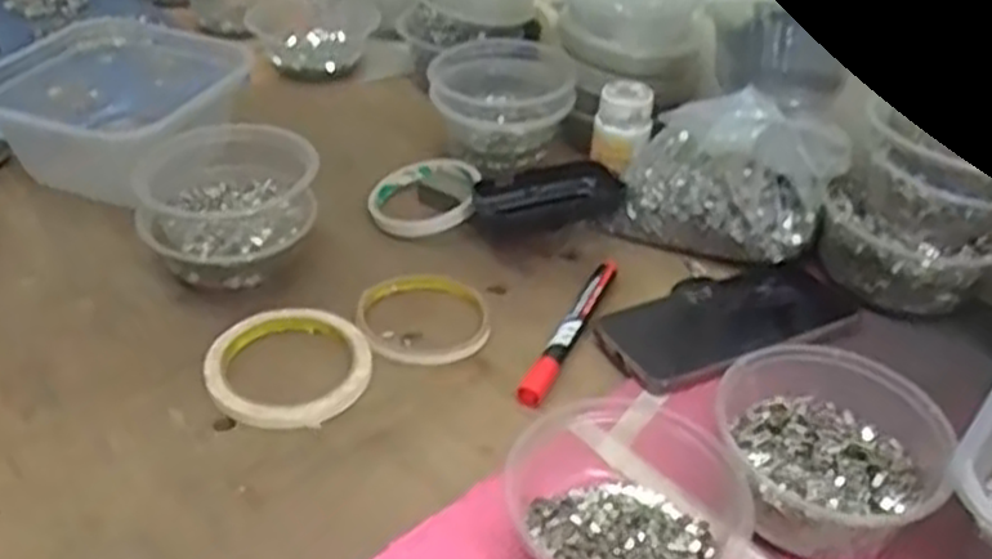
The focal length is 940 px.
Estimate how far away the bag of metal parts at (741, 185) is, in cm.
65.8
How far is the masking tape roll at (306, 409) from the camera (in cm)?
57.5
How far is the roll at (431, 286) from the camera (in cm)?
61.8
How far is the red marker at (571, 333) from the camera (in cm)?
60.9
